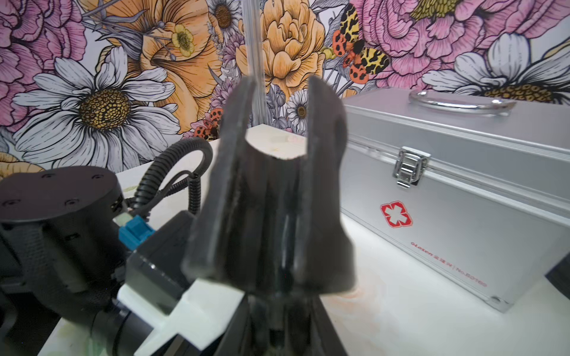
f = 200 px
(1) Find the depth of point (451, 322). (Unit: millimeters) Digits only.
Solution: 204
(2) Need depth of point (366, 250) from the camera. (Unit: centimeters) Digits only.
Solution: 27.8
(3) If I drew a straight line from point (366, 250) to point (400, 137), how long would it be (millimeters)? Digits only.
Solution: 145
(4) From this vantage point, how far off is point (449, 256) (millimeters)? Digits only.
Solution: 225
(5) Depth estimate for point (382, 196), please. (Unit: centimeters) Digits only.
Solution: 26.3
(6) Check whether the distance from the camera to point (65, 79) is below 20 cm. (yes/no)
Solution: No
